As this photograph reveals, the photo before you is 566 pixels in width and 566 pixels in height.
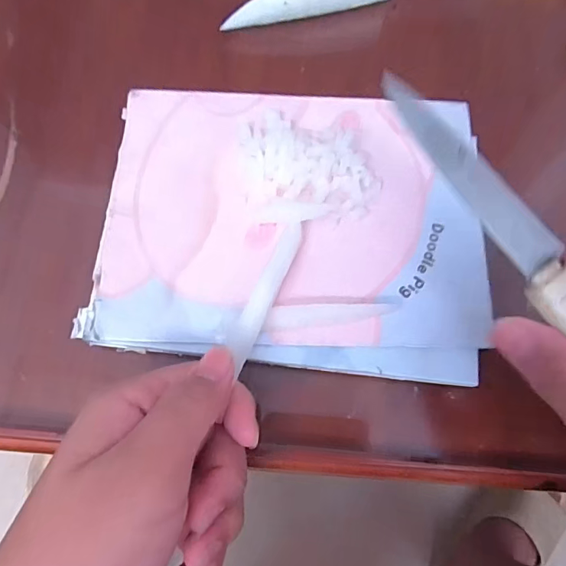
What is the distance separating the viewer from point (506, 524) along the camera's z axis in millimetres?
600

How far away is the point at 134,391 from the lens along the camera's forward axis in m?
0.17

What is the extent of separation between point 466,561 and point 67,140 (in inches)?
28.00

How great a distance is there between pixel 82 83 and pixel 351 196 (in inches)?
6.99

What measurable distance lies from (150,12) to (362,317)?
0.772 feet

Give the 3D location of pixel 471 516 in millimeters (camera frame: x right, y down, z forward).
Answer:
(282, 348, 635)

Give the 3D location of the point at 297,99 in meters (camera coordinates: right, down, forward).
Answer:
(0.009, -0.101, 0.255)

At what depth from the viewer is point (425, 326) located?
0.21m

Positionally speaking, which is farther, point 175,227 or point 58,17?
point 58,17

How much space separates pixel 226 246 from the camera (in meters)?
0.23

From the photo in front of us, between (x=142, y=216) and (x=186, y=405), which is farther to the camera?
(x=142, y=216)

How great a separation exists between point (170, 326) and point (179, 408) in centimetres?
6.6

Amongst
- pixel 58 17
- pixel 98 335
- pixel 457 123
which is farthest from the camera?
pixel 58 17

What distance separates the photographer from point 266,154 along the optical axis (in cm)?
23.2

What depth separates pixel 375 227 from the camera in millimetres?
232

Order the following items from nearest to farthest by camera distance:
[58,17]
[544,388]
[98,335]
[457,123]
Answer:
[544,388]
[98,335]
[457,123]
[58,17]

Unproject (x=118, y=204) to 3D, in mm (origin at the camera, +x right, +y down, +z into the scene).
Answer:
(-82, -39, 234)

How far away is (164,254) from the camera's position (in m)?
0.22

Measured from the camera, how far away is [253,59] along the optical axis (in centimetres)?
28.8

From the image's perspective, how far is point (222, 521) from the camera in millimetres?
170

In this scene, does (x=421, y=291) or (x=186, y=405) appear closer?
(x=186, y=405)

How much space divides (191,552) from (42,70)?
27.6 centimetres

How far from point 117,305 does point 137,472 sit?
9.8 cm
